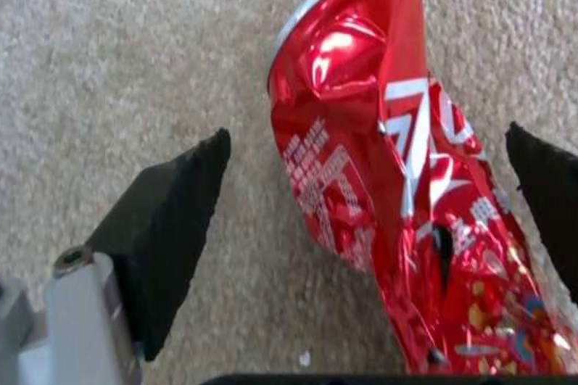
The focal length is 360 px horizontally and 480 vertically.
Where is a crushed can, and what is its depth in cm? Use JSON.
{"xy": [398, 187], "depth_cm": 8.3}
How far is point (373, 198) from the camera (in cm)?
8.8
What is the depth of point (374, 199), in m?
0.088
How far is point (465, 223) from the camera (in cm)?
10.5
